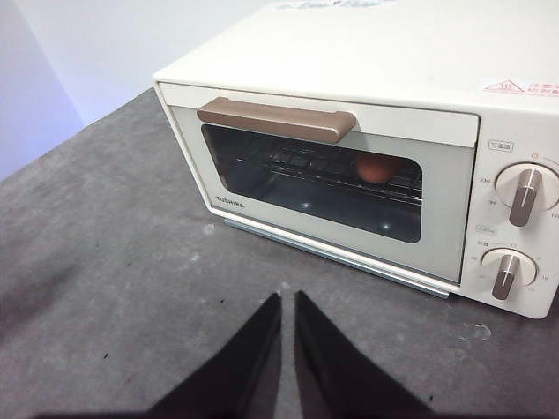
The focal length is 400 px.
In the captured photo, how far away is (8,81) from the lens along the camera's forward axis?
1.061m

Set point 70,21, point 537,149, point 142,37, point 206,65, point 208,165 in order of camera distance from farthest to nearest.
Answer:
1. point 70,21
2. point 142,37
3. point 208,165
4. point 206,65
5. point 537,149

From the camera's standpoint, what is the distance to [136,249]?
510mm

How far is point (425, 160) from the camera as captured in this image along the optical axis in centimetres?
27.5

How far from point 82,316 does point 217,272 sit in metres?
0.153

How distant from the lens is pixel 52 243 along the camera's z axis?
55.3 centimetres

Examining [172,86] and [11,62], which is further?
[11,62]

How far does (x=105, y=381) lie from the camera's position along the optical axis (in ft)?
1.229

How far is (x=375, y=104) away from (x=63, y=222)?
0.505m

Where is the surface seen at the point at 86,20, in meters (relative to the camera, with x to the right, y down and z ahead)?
(-0.510, -0.501, 1.065)

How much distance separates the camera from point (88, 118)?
1323 mm

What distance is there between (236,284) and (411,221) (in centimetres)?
20.2

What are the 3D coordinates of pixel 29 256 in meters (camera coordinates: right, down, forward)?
(-0.336, 0.063, 0.543)

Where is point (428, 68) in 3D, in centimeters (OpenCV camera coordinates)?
(10.3, -9.8, 27.5)

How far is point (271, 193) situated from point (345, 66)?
0.177 meters

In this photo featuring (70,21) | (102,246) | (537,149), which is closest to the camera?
(537,149)

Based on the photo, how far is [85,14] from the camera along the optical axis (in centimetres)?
105.3

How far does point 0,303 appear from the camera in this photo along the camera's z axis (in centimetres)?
48.2

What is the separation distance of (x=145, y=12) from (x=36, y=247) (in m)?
0.650

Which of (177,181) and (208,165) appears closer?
(208,165)

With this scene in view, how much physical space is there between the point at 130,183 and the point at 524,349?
1.827 feet

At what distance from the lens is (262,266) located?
445 mm

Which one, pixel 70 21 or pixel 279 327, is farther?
pixel 70 21
